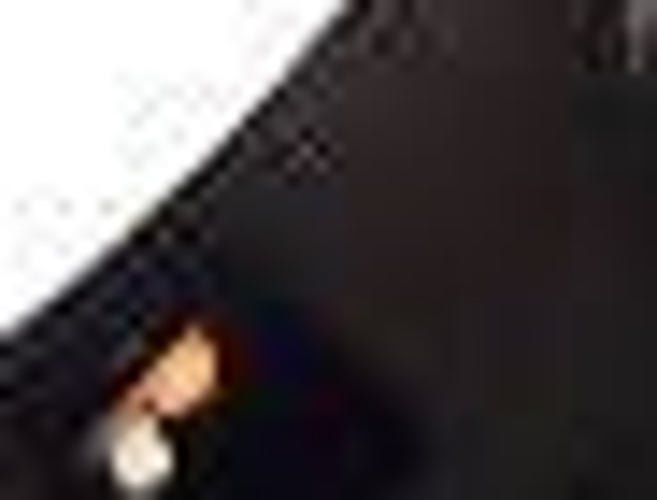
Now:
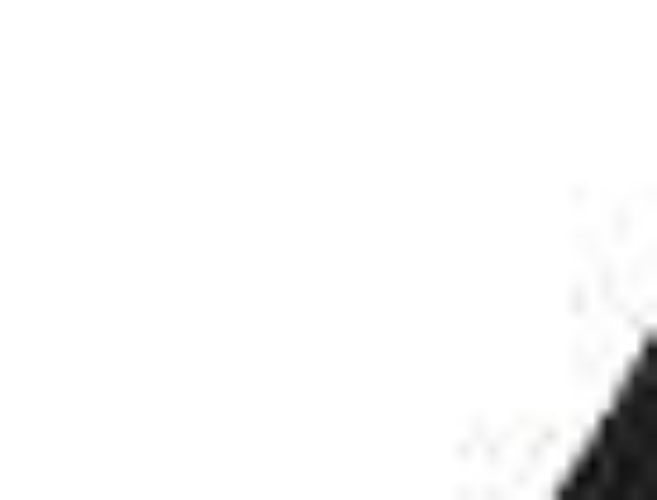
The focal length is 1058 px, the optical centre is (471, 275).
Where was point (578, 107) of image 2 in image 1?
out of view
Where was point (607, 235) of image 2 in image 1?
out of view
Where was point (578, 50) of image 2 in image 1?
out of view
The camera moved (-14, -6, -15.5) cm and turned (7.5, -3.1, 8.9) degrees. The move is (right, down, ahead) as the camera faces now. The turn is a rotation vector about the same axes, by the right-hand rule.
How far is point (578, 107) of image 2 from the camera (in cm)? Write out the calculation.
Same point in image 1: out of view, so can't triangulate
Estimated depth: about 49.8 cm
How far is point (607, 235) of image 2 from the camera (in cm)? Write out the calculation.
Same point in image 1: out of view, so can't triangulate
Estimated depth: about 51.2 cm
